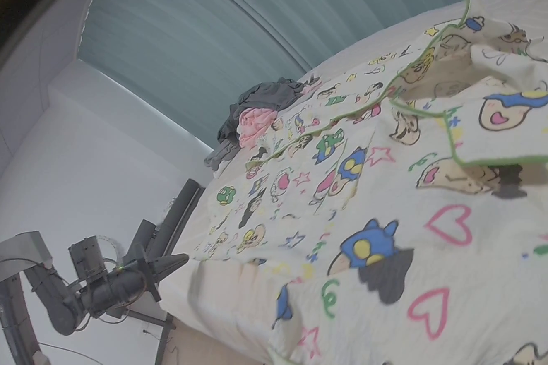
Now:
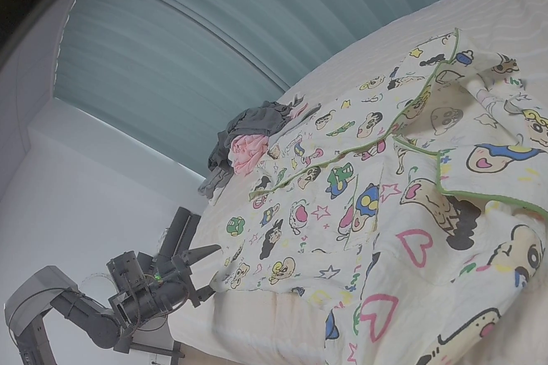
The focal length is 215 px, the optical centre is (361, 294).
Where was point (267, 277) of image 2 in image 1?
[236, 245]
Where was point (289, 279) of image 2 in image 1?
[255, 248]
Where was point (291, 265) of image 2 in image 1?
[261, 233]
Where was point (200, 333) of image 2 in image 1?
[180, 303]
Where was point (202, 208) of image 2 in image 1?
[208, 180]
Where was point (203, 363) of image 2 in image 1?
[191, 337]
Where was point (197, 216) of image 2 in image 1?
[203, 188]
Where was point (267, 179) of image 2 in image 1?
[264, 150]
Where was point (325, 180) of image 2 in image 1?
[315, 147]
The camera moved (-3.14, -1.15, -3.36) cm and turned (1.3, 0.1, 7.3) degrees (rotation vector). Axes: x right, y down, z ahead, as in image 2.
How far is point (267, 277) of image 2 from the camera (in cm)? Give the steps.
In image 1: (236, 245)
Lens distortion: too large to triangulate
Depth ≈ 26.9 cm
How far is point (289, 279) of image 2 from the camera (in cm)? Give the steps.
In image 1: (255, 248)
Lens distortion: too large to triangulate
Depth ≈ 23.7 cm
